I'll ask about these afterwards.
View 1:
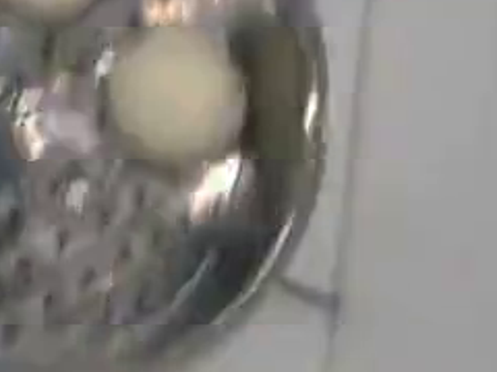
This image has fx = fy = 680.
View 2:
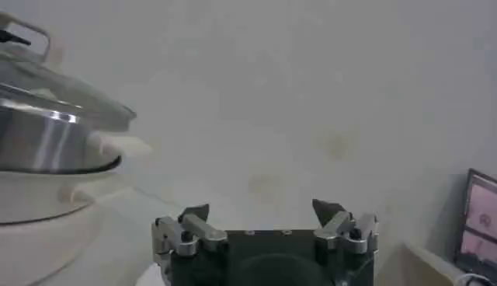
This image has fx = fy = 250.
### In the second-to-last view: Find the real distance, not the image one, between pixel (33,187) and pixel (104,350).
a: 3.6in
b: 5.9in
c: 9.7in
a

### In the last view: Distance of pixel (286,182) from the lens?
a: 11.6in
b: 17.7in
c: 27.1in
c

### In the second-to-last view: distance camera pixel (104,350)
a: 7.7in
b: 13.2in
b

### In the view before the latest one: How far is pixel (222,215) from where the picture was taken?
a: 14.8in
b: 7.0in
a

